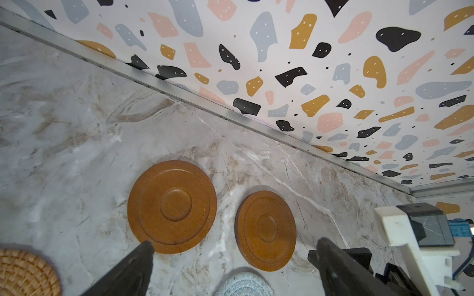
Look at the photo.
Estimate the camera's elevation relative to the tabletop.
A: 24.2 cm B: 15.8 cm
A: 24.2 cm
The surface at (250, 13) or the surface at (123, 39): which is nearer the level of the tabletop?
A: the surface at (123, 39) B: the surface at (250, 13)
A: the surface at (123, 39)
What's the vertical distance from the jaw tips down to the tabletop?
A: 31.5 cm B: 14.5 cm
B: 14.5 cm
